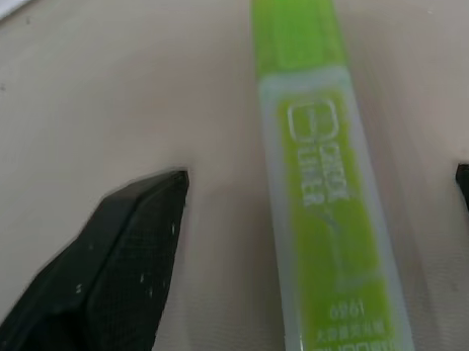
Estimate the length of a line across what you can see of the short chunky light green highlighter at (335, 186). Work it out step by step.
Physical span ~ 2.2 cm
Endpoints: (269, 193), (375, 182)
Apparent span = sqrt((375 - 269)**2 + (193 - 182)**2) = 107 px
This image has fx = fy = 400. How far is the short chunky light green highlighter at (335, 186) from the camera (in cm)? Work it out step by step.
Distance = focal length * physical span / apparent span = 400 * 2.2 / 107 = 8.2 cm
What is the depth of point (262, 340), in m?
0.087
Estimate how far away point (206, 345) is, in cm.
8.7
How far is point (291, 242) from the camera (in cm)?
8.0
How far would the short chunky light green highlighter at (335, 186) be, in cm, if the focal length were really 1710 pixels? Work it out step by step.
Distance = focal length * physical span / apparent span = 1710 * 2.2 / 107 = 35.2 cm
